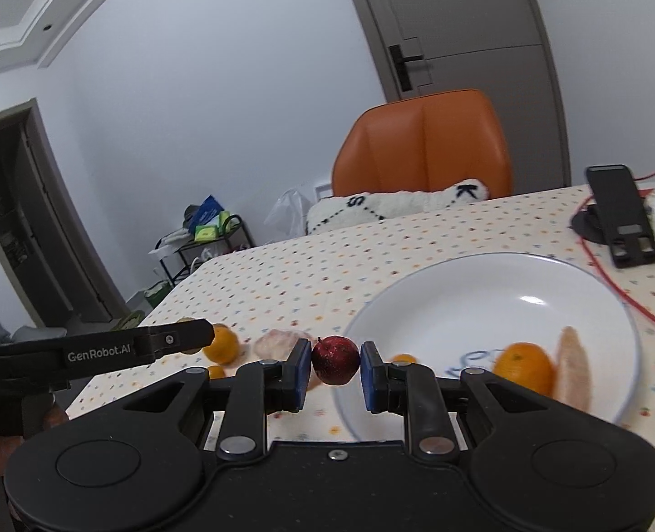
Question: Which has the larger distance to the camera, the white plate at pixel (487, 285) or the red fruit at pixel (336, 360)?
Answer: the white plate

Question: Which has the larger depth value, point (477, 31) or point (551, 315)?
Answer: point (477, 31)

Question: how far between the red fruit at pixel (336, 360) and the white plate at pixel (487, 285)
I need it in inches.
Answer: 7.5 inches

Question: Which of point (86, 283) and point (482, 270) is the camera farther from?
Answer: point (86, 283)

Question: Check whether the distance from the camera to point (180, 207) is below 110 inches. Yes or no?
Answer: yes

